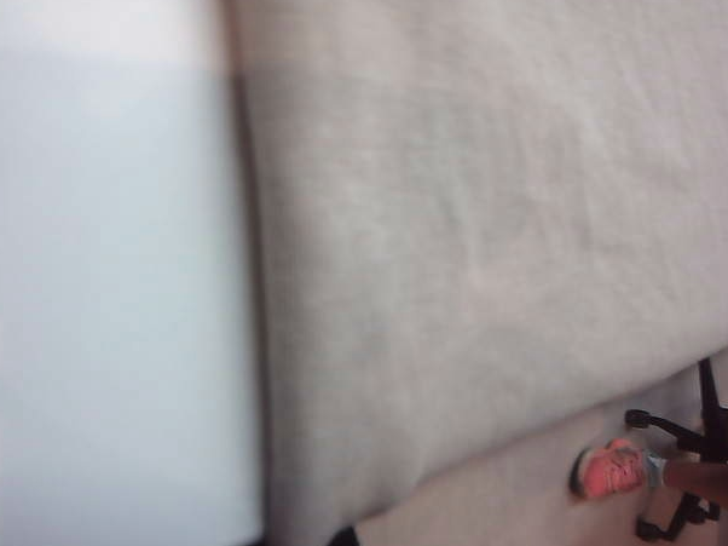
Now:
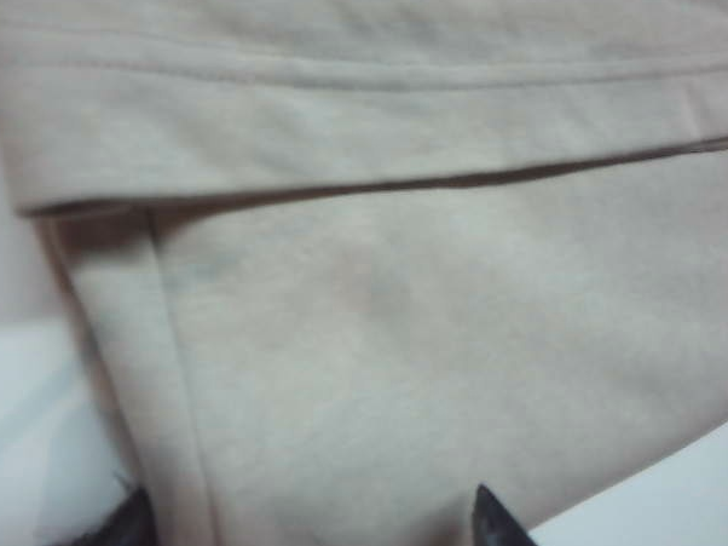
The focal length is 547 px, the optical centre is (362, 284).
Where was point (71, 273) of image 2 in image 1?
moved
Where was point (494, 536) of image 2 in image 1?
on the gripper
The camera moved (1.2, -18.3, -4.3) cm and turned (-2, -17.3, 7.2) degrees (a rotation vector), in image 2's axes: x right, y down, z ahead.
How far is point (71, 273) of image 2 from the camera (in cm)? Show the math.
Same point in image 1: it moved, so can't triangulate
Depth ≈ 10.2 cm
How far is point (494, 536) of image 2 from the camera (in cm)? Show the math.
Same point in image 1: it moves with the camera, so can't triangulate
Depth ≈ 8.4 cm
